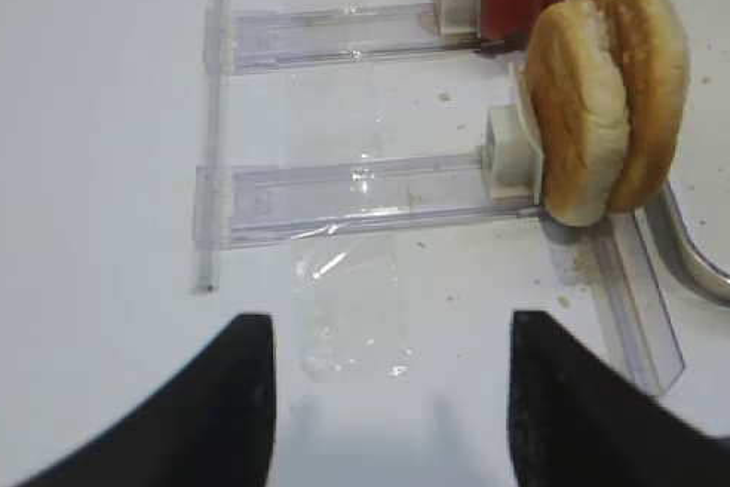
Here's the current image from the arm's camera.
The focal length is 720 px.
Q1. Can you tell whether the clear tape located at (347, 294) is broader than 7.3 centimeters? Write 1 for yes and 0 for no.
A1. 0

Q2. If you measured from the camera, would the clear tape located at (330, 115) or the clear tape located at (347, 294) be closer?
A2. That's the clear tape located at (347, 294).

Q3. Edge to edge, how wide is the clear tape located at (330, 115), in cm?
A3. Around 4.6 centimeters, I'd say.

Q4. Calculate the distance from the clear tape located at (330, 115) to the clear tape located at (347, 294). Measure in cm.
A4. About 9.8 centimeters.

